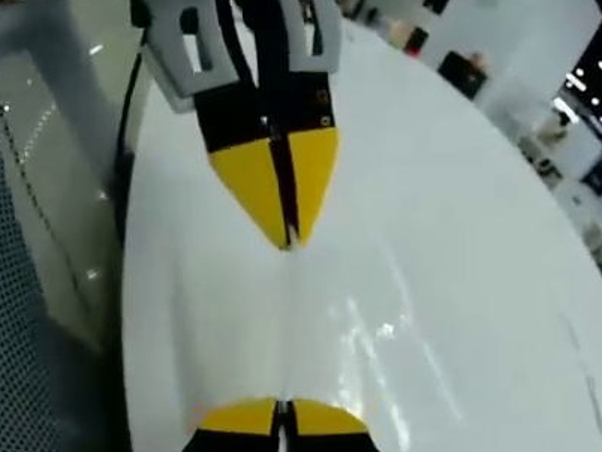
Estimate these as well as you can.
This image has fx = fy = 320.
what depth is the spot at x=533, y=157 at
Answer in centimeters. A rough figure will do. 234 centimeters
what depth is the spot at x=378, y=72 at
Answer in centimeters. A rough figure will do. 74 centimeters
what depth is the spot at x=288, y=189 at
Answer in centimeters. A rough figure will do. 12 centimeters
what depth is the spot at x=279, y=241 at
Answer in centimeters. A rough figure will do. 13 centimeters
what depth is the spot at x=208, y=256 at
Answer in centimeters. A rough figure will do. 21 centimeters
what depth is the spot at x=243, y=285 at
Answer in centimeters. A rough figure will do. 21 centimeters
